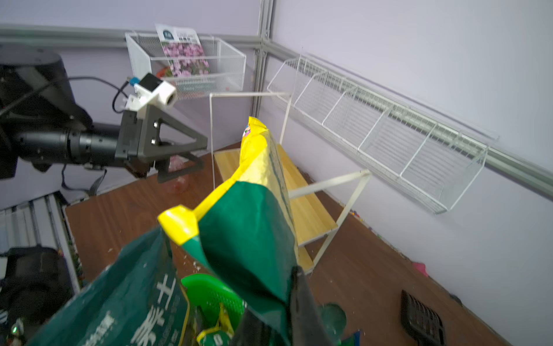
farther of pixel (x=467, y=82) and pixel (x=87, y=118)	Pixel (x=467, y=82).
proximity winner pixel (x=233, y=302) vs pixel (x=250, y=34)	Pixel (x=233, y=302).
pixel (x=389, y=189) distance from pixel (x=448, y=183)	15.4 centimeters.
